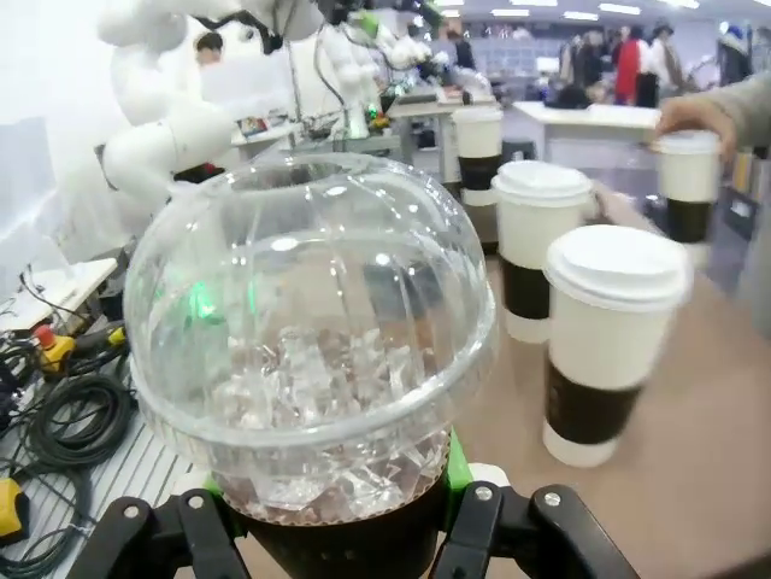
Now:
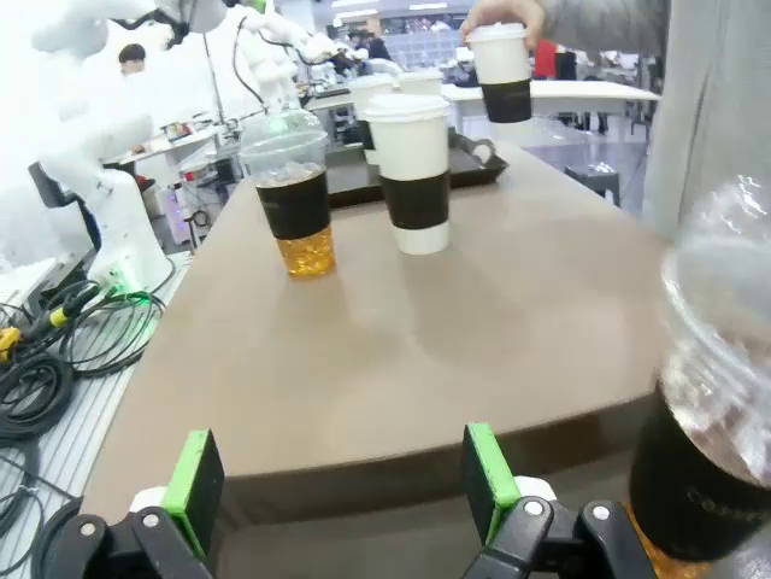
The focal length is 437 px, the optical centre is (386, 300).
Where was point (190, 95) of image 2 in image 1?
[267, 88]
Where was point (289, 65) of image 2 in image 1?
[371, 65]
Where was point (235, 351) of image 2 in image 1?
hidden
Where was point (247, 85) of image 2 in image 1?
[328, 84]
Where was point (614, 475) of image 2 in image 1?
out of view
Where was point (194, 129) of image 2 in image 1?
[270, 125]
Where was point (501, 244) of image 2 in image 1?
hidden
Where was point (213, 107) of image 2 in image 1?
[291, 104]
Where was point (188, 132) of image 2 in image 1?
[264, 127]
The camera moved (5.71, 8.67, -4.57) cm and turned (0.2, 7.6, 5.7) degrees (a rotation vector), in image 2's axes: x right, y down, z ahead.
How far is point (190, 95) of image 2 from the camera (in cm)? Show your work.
Match in image 1: (267, 88)
Lens distortion: too large to triangulate
Depth: about 214.9 cm
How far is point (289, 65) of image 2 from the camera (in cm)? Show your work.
Match in image 1: (371, 65)
Lens distortion: too large to triangulate
Depth: about 252.8 cm
